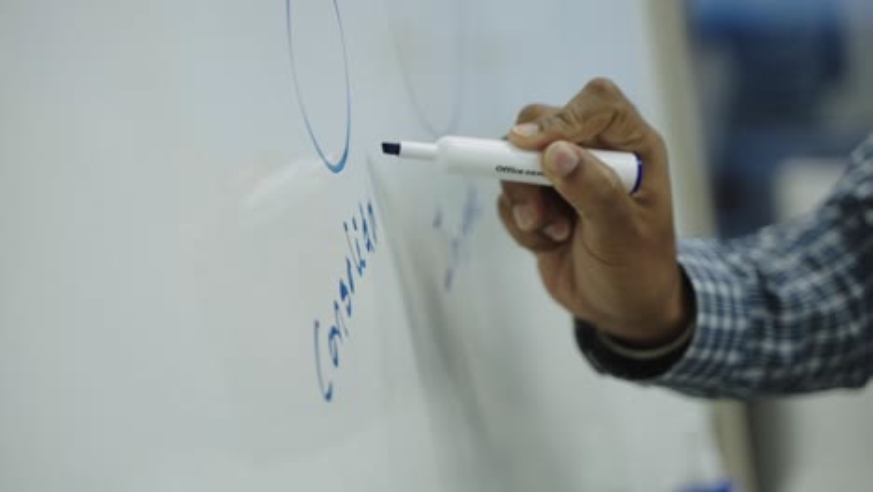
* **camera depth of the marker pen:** 760 millimetres
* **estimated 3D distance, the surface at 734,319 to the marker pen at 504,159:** 292 millimetres
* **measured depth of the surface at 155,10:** 620 millimetres
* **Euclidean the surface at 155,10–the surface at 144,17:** 7 millimetres
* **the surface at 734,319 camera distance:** 1001 millimetres
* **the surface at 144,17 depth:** 615 millimetres
